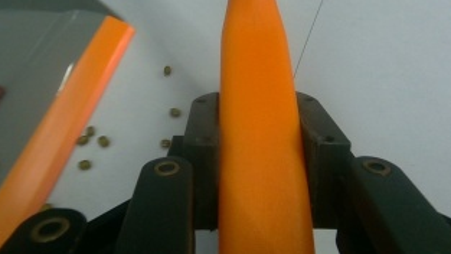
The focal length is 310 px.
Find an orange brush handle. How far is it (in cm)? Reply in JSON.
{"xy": [265, 246], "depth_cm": 6.9}
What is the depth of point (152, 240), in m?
0.051
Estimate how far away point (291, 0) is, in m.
0.209
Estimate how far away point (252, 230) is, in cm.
7.1
